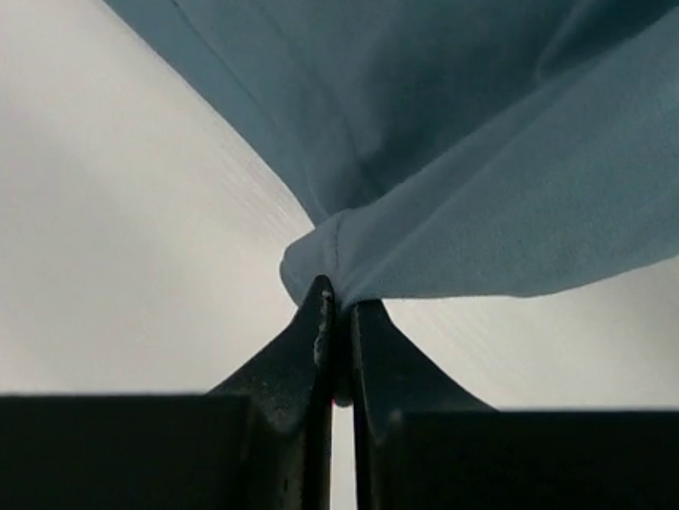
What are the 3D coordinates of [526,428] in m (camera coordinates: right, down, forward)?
(0.010, 0.009, 0.034)

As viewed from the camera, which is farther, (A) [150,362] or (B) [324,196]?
(A) [150,362]

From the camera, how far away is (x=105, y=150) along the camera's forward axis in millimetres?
247

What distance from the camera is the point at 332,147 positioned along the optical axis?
22.8 cm

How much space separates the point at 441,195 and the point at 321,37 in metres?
0.074

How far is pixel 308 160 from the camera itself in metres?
0.232

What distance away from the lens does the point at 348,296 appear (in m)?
0.127

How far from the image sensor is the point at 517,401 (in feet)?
0.908

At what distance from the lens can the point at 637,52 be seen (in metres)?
0.178

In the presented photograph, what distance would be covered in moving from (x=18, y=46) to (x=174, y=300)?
12.1 centimetres

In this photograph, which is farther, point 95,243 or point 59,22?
point 95,243

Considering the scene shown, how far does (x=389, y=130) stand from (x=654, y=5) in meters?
0.094

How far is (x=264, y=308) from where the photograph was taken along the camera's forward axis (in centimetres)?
27.3

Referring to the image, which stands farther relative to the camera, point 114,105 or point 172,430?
point 114,105

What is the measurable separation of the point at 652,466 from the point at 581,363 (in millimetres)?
246

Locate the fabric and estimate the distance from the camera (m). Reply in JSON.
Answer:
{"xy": [496, 67], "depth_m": 0.206}

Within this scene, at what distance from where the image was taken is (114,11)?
218 mm

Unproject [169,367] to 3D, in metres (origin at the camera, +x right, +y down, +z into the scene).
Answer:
(-0.081, 0.053, 0.299)
